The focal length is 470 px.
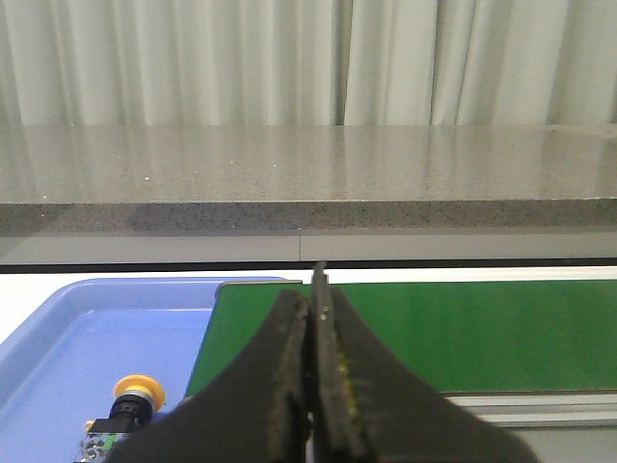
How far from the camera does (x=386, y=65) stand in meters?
1.13

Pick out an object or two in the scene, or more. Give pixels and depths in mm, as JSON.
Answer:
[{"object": "green conveyor belt", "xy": [463, 333], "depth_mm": 368}, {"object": "button", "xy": [133, 406], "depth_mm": 345}, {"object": "blue tray", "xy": [58, 338], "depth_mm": 469}]

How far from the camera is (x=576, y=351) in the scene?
1.118ft

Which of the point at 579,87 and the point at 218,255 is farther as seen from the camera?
the point at 579,87

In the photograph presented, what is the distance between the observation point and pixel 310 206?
59.7 centimetres

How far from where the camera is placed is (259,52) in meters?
1.13

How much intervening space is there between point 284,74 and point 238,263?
2.151ft

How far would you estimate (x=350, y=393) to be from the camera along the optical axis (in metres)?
0.07

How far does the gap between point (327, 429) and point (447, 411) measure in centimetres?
1.9

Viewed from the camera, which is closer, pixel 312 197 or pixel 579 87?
pixel 312 197

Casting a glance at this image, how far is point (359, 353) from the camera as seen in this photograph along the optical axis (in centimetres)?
8.4

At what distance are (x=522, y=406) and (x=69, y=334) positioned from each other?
1.365 ft

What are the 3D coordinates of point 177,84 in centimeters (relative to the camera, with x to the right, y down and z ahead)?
(-32.0, -30.5, 115.4)

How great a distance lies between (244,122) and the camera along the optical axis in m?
1.18

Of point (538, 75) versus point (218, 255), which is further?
point (538, 75)

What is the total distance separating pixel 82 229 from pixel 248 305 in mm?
309

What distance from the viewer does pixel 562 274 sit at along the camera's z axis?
0.60 meters

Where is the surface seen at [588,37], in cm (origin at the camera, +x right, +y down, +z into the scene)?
(65.2, -40.4, 111.2)
